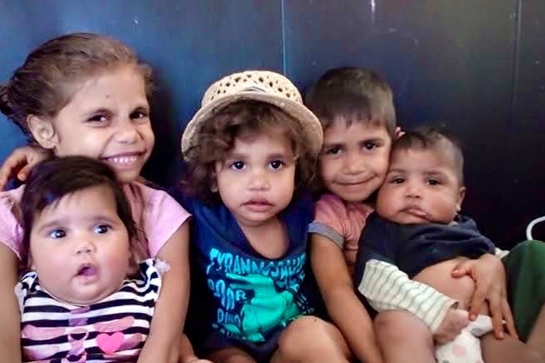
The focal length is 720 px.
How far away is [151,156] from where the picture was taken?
1475 millimetres

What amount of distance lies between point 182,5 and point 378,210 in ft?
1.84

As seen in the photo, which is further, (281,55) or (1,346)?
(281,55)

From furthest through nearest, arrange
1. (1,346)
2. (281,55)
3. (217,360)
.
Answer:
(281,55)
(217,360)
(1,346)

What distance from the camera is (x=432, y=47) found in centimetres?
156

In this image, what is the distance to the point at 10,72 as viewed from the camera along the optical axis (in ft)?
4.53

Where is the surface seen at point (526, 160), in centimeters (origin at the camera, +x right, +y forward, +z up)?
(58, 163, 5)

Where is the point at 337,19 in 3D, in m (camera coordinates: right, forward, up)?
(0.14, 1.51, 0.34)

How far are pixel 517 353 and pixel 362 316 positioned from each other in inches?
10.2

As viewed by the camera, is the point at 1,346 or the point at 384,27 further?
the point at 384,27

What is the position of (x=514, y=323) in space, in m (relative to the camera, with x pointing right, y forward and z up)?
(0.41, 1.22, -0.24)

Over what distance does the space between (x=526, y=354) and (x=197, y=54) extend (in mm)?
829

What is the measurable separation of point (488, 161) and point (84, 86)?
91 centimetres

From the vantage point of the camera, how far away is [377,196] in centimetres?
134

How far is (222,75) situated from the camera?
4.80 ft

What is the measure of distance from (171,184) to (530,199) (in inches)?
32.4

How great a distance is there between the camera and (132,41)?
1.42 m

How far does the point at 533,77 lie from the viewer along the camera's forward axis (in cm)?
160

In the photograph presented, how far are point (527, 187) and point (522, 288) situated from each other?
469 millimetres

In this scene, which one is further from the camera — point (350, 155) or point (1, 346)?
point (350, 155)

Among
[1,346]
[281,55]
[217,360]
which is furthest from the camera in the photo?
[281,55]

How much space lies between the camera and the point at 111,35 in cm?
141

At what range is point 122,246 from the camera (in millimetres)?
1112
